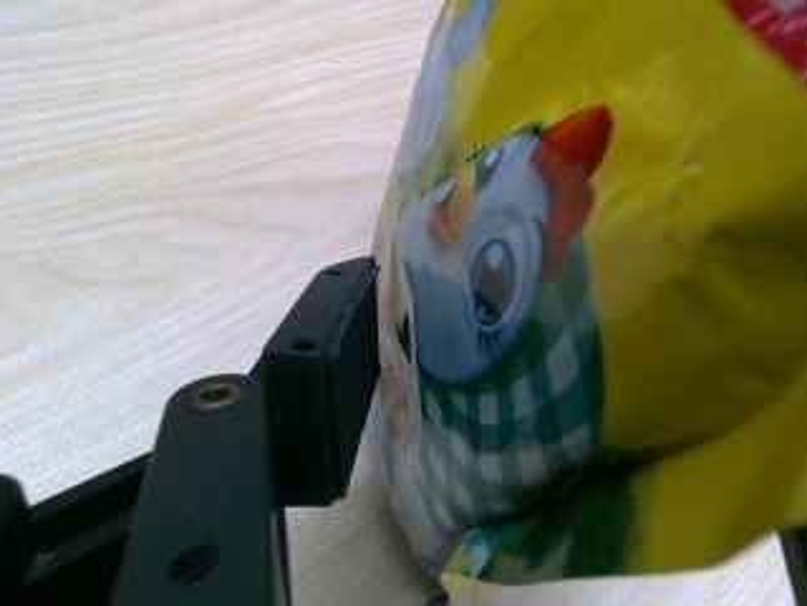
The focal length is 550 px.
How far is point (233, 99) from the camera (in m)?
0.19
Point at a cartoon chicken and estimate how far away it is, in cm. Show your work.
Location: (495, 329)
Edges: (490, 515), (505, 137)
Size in the image = √((505 − 490)² + (515 − 137)²) = 378 px
Real size ≈ 4.8 cm
Depth = focal length × real size / size in the image = 550 × 4.8 / 378 = 7.0 cm
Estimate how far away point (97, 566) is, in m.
0.06
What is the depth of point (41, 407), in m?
0.12
